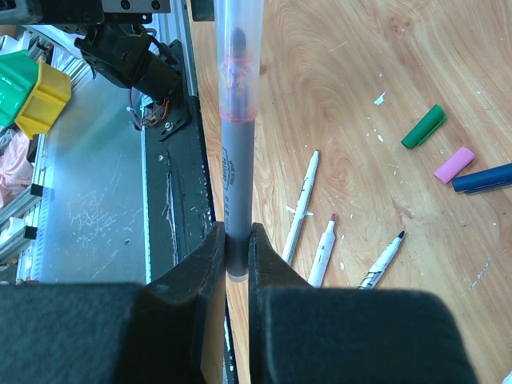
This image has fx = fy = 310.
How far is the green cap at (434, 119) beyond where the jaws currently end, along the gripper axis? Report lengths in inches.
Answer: 5.3 inches
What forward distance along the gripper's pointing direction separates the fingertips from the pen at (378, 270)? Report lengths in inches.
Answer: 1.3 inches
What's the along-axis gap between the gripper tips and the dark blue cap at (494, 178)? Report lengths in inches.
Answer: 2.8 inches
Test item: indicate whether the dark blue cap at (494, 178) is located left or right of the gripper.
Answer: right
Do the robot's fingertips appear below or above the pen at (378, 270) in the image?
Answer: above
